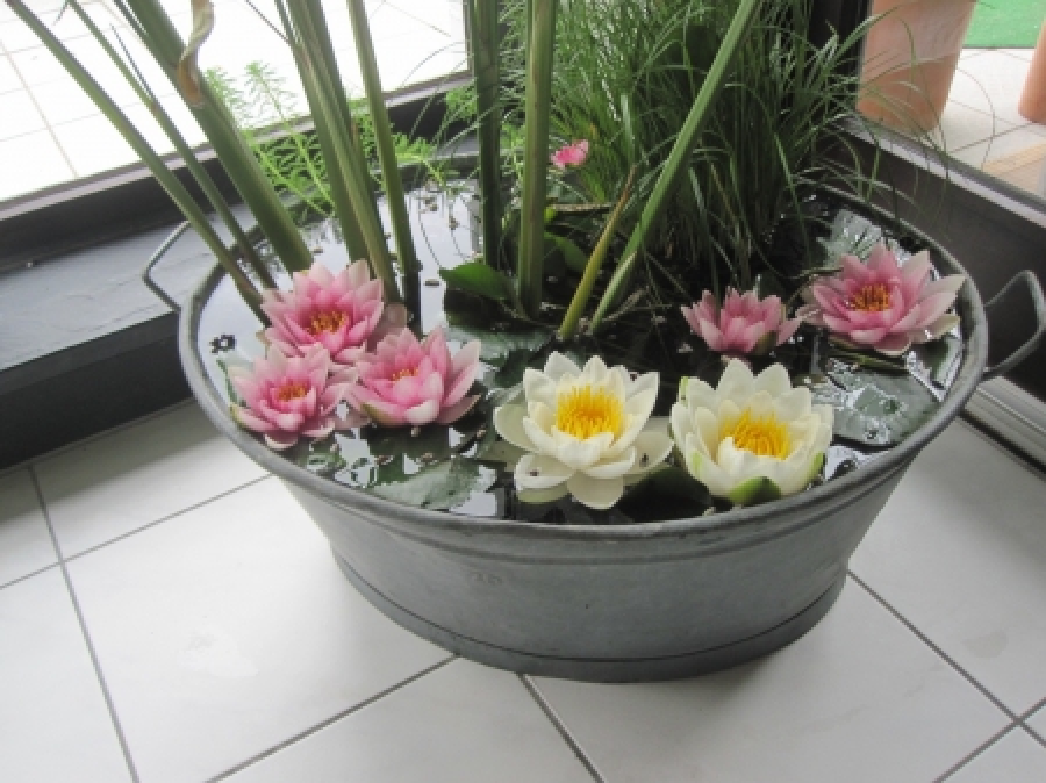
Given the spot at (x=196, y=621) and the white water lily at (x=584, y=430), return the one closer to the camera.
The white water lily at (x=584, y=430) is nearer.

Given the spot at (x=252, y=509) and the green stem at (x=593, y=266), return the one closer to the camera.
The green stem at (x=593, y=266) is nearer.

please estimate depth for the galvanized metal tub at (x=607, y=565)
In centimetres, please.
108.2 centimetres, roughly.

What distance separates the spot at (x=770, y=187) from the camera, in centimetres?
119.0 centimetres from the camera.

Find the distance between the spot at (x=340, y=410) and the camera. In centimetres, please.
Approximately 113.4 centimetres.

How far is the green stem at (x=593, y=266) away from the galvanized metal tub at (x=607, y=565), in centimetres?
Just about 23.6 centimetres.

